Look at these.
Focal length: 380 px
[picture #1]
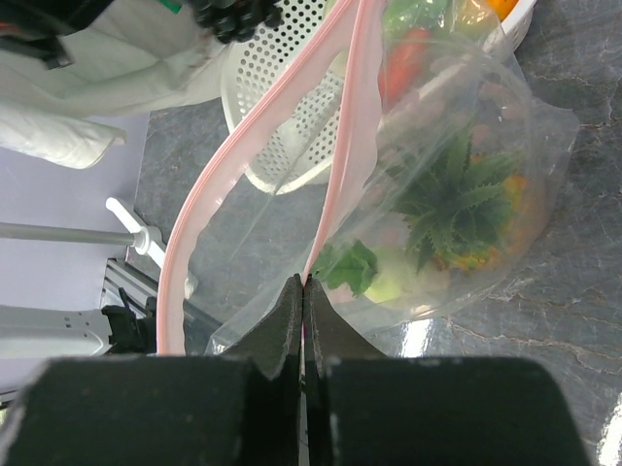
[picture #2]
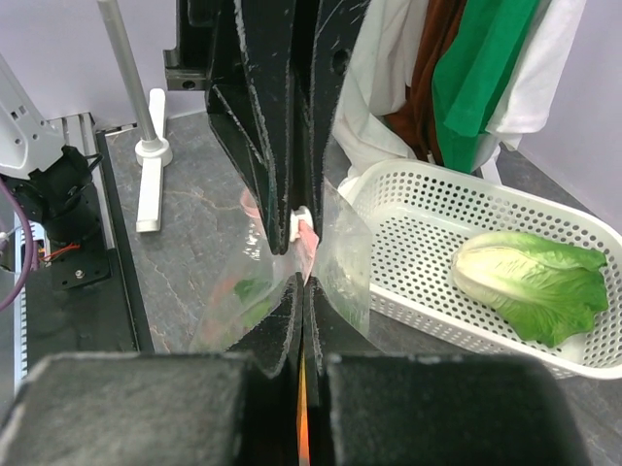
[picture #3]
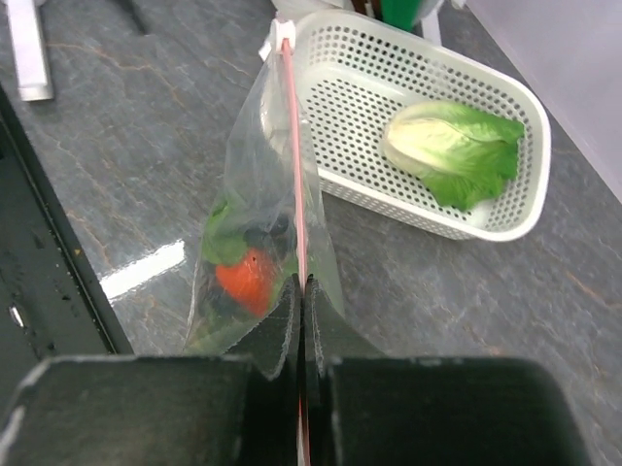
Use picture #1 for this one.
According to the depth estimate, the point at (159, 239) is 73 cm from the camera.
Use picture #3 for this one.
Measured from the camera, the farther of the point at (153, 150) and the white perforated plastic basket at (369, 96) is the white perforated plastic basket at (369, 96).
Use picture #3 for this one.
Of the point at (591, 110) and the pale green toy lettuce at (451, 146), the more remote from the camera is the point at (591, 110).
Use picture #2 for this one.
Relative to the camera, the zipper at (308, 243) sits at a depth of 16 cm.
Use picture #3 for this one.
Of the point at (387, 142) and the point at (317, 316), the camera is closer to the point at (317, 316).
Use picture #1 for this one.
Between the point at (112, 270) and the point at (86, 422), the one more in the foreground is the point at (86, 422).
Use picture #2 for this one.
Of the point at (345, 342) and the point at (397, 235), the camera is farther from the point at (397, 235).
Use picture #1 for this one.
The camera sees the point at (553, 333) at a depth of 33 cm.
